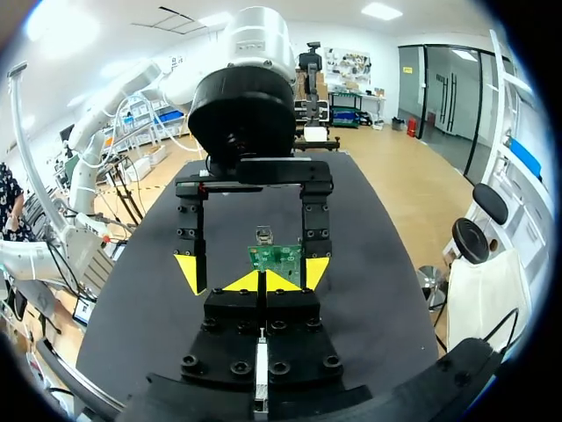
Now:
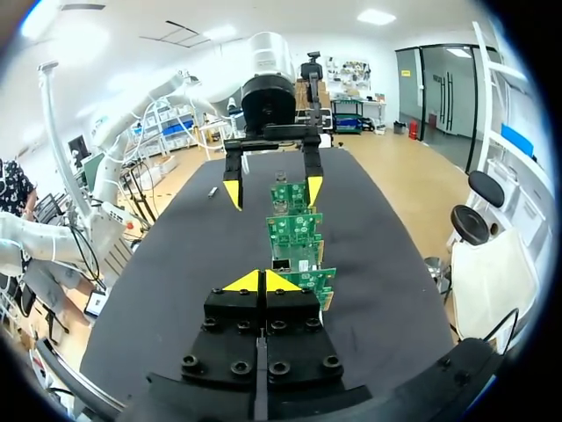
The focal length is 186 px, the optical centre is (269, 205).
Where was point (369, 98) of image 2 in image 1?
[368, 92]
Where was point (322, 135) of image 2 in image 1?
[318, 129]
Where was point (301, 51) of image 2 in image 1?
[301, 40]
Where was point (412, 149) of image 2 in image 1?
[410, 147]
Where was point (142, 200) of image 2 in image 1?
[128, 197]
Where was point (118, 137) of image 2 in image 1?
[92, 137]
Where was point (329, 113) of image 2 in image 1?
[326, 106]
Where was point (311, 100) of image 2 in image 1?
[308, 92]
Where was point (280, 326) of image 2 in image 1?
on the gripper
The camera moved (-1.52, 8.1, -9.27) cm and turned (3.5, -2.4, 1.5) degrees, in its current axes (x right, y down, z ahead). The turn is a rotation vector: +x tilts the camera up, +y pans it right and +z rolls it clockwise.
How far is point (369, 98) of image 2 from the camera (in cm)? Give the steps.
Same point in image 1: (368, 92)
Lens distortion: too large to triangulate
Depth by eye ≈ 337.6 cm
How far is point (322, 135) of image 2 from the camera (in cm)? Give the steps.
Same point in image 1: (318, 129)
Lens distortion: too large to triangulate
Depth by eye ≈ 245.3 cm
